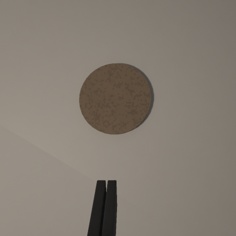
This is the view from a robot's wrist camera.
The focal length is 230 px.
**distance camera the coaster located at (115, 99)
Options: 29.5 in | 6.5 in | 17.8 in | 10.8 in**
10.8 in

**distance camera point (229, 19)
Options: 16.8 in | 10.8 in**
10.8 in

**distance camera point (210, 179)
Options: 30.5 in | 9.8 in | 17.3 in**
9.8 in

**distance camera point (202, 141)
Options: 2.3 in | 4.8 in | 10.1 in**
10.1 in

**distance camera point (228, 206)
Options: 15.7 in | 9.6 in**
9.6 in

